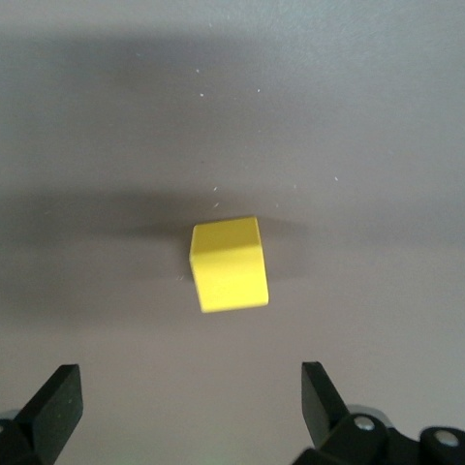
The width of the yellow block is 5.1 centimeters.
